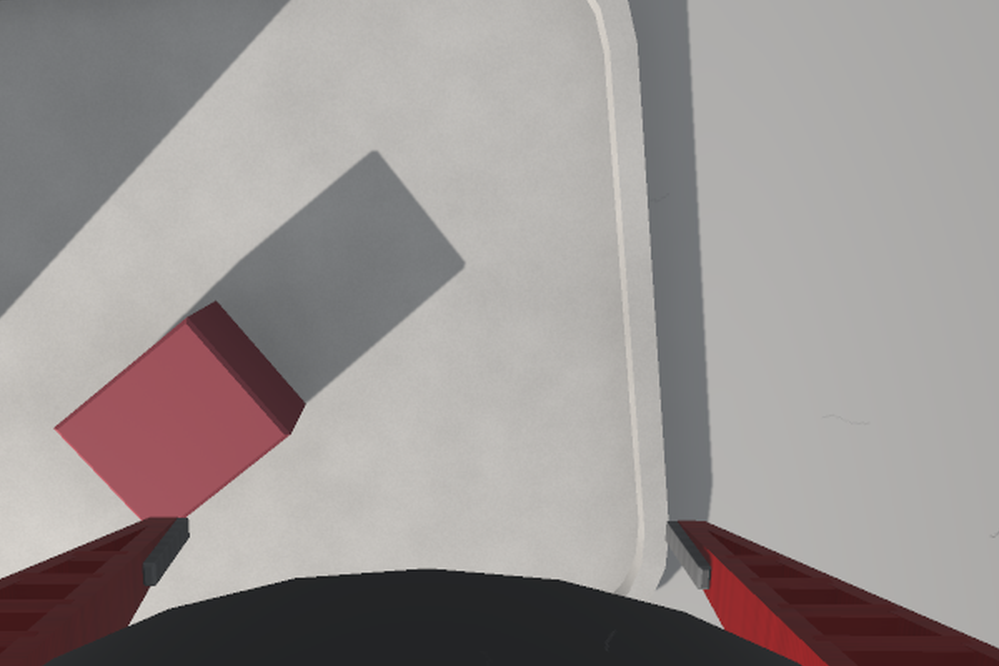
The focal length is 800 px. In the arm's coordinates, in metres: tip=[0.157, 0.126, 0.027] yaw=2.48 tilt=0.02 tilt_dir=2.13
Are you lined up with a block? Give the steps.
Block: at (183, 417)
Going straight down, the gripper lands at: (423, 392)
Offset right in the image ≈ -0.064 m
Offset up in the image ≈ 0.001 m
Image right, in the arm's axes = (cos(yaw), sin(yaw)) = (cos(2.48), sin(2.48)) = (-0.789, 0.614)
Image up, in the arm's axes = (-sin(yaw), cos(yaw)) = (-0.614, -0.789)
Move = offset right × image right + offset up × image up = -0.064 × (-0.789, 0.614) + 0.001 × (-0.614, -0.789) = (0.050, -0.040) m
Target = tip + move = (0.157, 0.126) + (0.050, -0.040) = (0.207, 0.086) m
Distance to move = √(0.050² + (-0.040)²) = 0.064 m
Lined up (within 0.02 m)? 0.064 ≥ 0.02, so no
